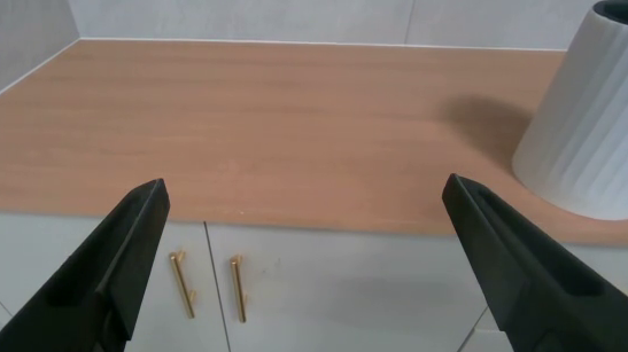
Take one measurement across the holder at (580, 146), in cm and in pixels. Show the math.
True span ≈ 19.9 cm
Edges: (580, 25), (580, 214)
Apparent span = 214 − 25 = 189 px
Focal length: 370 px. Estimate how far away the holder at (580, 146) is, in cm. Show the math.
Distance from the camera = focal length × true span ÷ apparent span = 370 × 19.9 ÷ 189 = 39.0 cm
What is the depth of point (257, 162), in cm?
49.2
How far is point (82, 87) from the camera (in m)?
0.671
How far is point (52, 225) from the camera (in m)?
0.462
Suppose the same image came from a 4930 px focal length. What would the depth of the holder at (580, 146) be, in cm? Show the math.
Distance from the camera = focal length × true span ÷ apparent span = 4930 × 19.9 ÷ 189 = 519.1 cm
